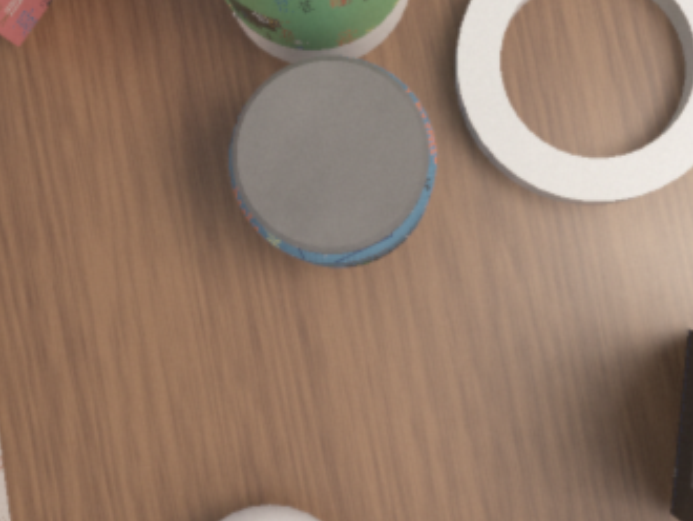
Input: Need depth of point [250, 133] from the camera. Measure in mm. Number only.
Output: 518
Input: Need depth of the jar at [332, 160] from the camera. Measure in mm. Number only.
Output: 517
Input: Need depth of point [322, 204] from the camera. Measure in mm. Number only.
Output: 517
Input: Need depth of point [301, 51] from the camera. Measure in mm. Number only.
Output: 578
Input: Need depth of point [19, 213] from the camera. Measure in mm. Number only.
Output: 616
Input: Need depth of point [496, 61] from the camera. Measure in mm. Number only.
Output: 587
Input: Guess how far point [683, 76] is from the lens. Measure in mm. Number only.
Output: 609
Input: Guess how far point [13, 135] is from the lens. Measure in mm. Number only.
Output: 617
